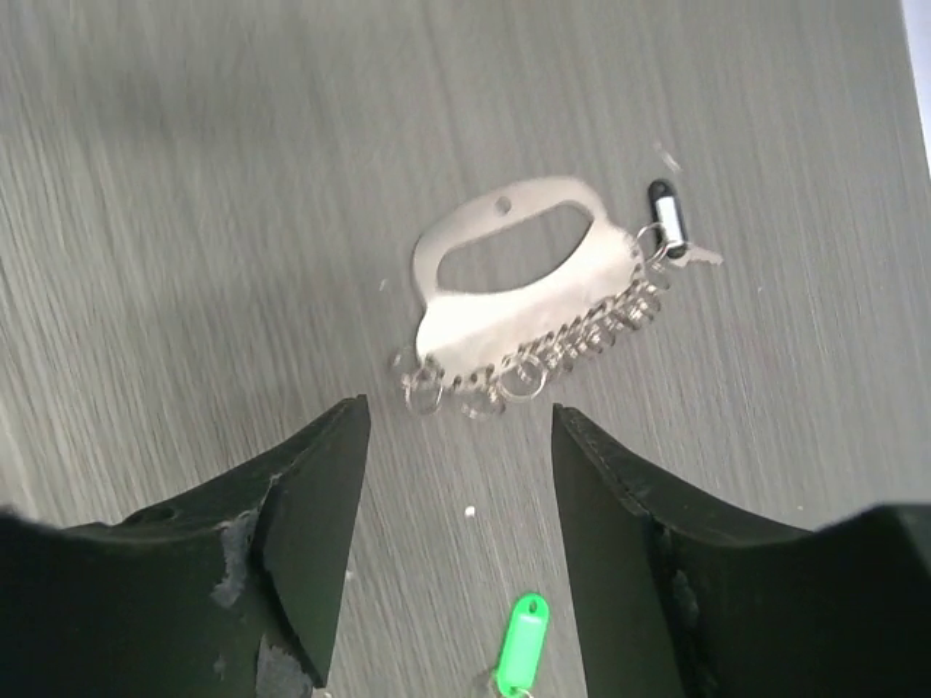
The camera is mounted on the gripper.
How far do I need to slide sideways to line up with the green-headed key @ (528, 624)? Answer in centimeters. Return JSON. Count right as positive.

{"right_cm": 3.3}

